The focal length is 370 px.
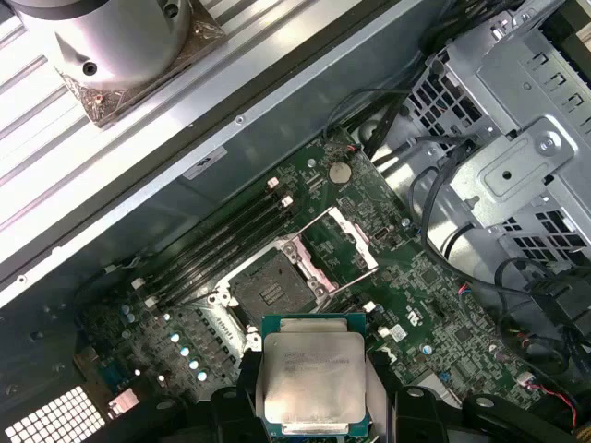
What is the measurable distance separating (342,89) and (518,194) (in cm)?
14.3

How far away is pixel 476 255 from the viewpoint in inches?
13.38

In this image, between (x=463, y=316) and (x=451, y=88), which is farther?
(x=463, y=316)

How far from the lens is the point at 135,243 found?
0.927ft

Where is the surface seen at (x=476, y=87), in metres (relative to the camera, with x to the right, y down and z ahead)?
(0.130, -0.098, 0.257)

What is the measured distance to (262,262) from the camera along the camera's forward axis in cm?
32.9

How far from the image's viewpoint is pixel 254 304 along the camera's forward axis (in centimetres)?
32.5

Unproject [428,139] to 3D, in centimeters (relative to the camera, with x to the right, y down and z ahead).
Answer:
(12.6, -8.0, 33.9)

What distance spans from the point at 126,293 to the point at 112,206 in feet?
0.562

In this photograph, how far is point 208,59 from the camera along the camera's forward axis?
1.201 ft

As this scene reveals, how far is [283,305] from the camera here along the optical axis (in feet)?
1.067

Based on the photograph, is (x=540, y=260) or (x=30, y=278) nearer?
(x=30, y=278)

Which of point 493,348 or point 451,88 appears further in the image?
point 493,348

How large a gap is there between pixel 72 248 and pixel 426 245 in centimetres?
26.0

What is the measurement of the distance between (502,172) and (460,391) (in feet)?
0.642

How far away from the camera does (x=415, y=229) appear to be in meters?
0.325

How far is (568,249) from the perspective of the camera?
27.4 cm

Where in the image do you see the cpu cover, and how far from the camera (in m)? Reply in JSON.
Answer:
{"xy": [341, 247], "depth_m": 0.331}
